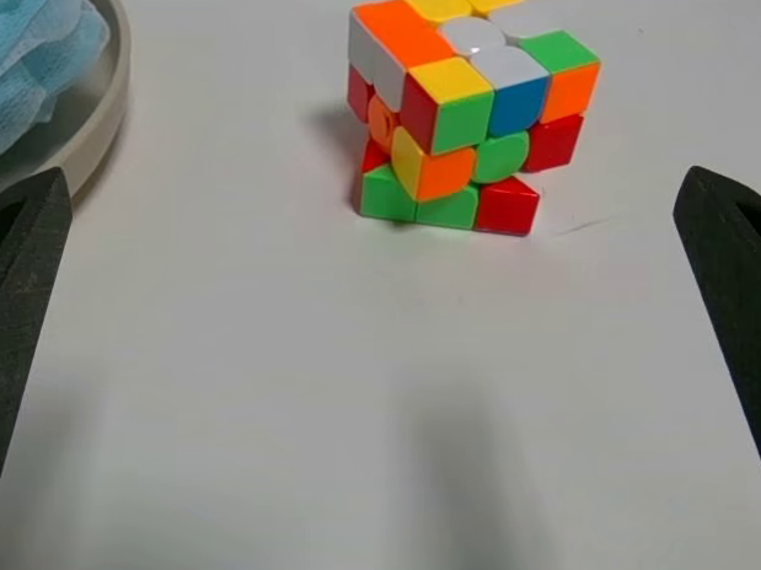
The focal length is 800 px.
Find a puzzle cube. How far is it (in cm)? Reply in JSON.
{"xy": [472, 73], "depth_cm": 23.2}
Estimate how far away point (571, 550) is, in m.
0.19
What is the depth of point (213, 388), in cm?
21.8
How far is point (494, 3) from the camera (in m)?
0.26
